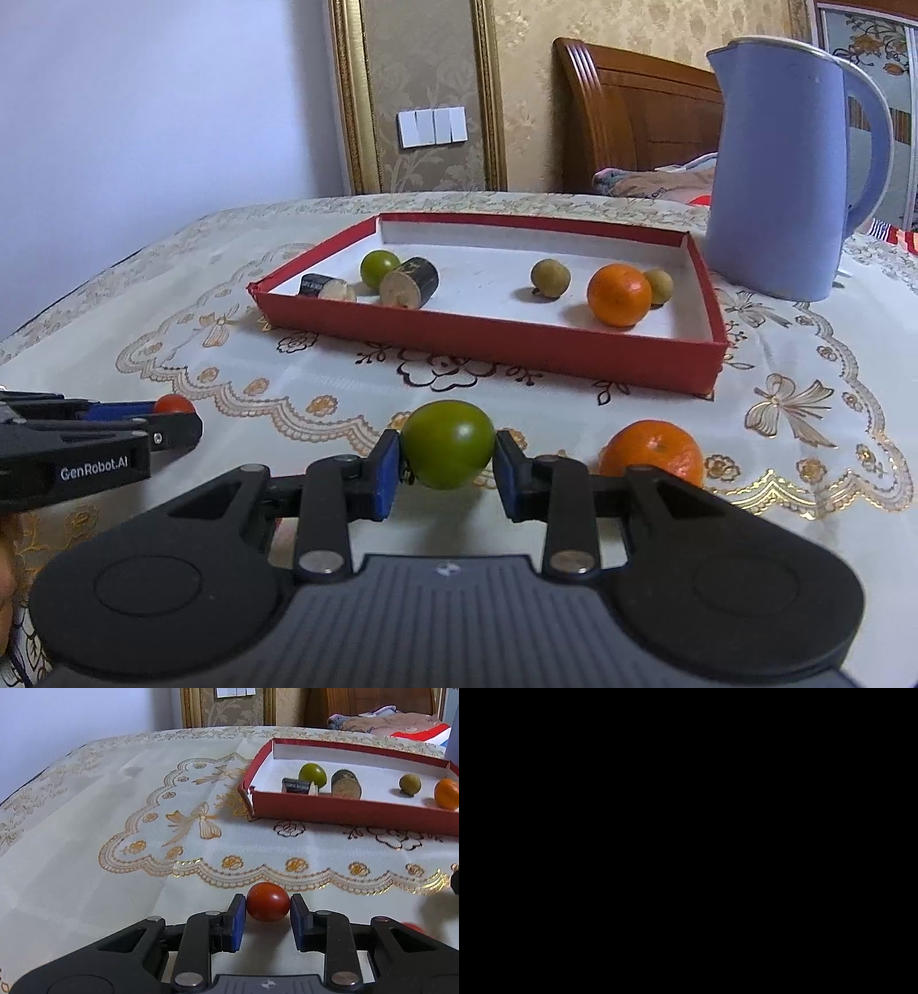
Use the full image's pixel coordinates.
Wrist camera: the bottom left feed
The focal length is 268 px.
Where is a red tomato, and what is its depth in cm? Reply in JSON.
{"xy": [268, 902], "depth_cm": 14.6}
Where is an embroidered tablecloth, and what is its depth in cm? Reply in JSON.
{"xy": [127, 813], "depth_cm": 29.0}
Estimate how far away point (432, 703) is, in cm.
204.5
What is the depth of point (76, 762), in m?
0.480
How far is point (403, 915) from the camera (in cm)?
17.5
